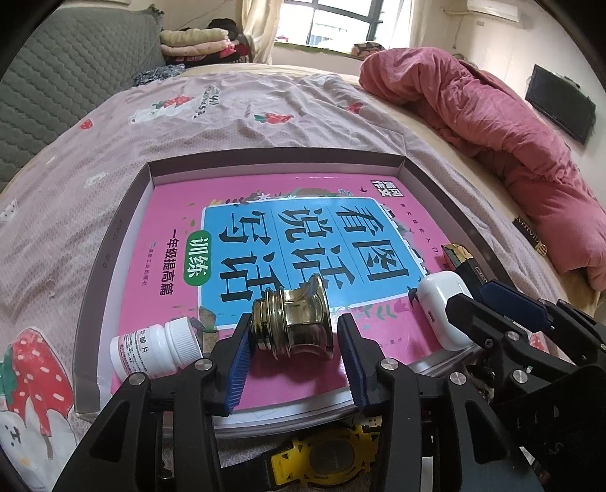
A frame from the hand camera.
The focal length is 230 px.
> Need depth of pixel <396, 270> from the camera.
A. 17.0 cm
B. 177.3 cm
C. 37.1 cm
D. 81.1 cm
A
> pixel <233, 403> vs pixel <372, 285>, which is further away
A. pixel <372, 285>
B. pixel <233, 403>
A
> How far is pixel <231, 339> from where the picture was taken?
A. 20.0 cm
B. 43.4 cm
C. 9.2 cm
C
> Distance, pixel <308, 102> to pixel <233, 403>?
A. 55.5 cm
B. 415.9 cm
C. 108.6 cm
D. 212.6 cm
A
